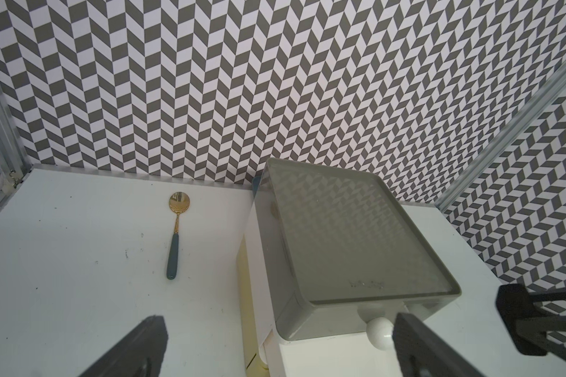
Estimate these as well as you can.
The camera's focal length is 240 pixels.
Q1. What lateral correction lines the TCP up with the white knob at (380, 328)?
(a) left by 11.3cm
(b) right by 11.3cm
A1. b

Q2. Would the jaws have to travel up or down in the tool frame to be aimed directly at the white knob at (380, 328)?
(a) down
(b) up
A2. a

